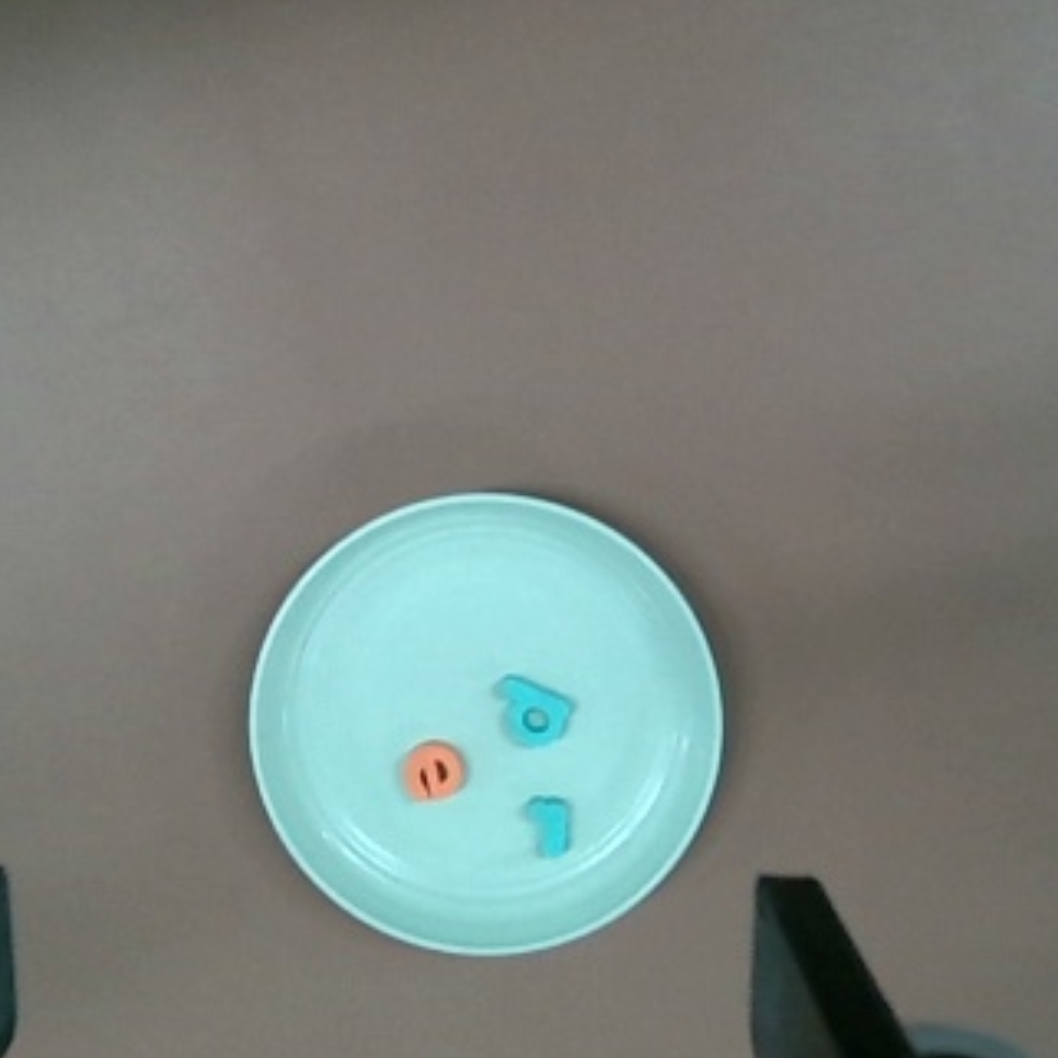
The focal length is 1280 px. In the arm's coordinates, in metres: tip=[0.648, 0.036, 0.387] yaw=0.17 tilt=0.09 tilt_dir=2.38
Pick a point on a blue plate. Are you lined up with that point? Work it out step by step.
Blue plate: at (451, 599)
Where the gripper would land: (494, 543)
Error right in the image ≈ -0.018 m
Error up in the image ≈ -0.024 m
Image right, in the arm's axes = (cos(yaw), sin(yaw)) = (cos(0.17), sin(0.17)) = (0.986, 0.169)
Image up, in the arm's axes = (-sin(yaw), cos(yaw)) = (-0.169, 0.986)
Move = error right × image right + error up × image up = -0.018 × (0.986, 0.169) + (-0.024) × (-0.169, 0.986) = (-0.014, -0.027) m
Goal = tip + move = (0.648, 0.036) + (-0.014, -0.027) = (0.634, 0.009) m
Distance to move = √((-0.014)² + (-0.027)²) = 0.030 m
Lined up (within 0.02 m)? 0.030 ≥ 0.02, so no
